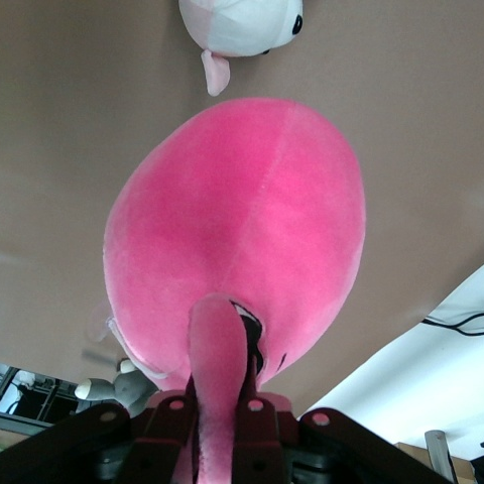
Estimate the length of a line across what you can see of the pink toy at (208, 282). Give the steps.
True size ≈ 15.3 cm
Edges: (148, 375), (319, 115)
Apparent size = √((319 - 148)² + (375 - 115)²) = 311 px
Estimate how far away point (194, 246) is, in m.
0.163
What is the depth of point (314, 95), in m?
0.502
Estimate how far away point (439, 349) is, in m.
0.921
